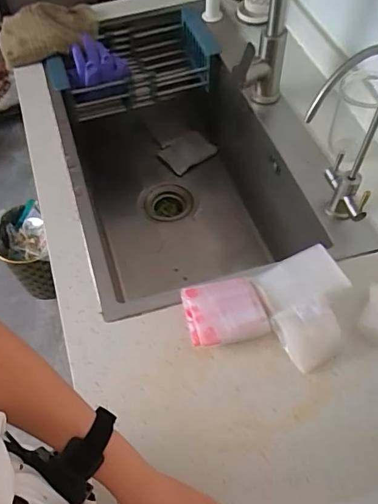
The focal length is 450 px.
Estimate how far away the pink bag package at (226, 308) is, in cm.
61.3
